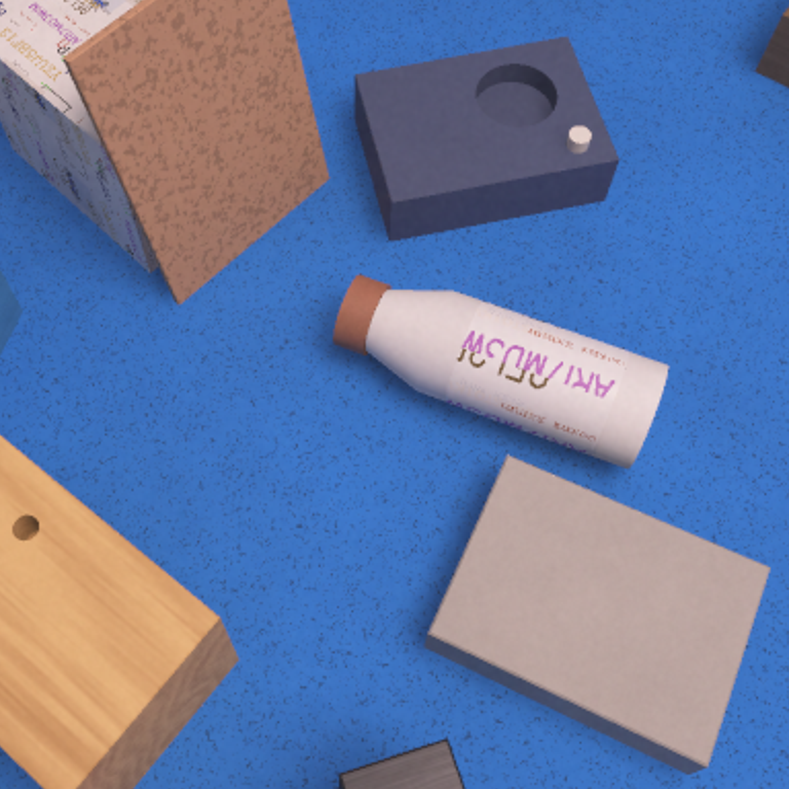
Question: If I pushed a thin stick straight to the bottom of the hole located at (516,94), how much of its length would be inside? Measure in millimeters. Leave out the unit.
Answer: 12

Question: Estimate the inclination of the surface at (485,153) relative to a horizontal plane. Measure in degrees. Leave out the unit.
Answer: 0

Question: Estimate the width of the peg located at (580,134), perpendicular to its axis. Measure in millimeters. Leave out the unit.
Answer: 9

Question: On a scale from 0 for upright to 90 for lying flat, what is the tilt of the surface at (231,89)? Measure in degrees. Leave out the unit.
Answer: 12

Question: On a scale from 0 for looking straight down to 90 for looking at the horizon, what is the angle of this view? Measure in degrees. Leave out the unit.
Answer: 25

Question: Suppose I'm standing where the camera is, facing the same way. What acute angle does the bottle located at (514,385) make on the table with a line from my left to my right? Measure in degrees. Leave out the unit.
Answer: 22

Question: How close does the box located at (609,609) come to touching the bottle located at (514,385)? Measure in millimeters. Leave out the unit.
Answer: 15

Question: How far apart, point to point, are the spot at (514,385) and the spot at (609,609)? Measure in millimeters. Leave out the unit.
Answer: 86

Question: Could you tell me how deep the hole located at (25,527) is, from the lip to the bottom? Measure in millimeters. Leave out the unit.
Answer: 16

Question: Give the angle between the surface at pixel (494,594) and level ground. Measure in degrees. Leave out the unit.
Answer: 0

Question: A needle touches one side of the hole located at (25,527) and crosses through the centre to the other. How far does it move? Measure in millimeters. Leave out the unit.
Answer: 9

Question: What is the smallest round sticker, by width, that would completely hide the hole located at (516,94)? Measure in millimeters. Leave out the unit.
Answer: 35

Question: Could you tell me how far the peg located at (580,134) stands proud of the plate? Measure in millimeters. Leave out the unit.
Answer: 7

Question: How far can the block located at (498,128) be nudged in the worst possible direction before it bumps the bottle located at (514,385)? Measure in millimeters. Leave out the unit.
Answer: 35

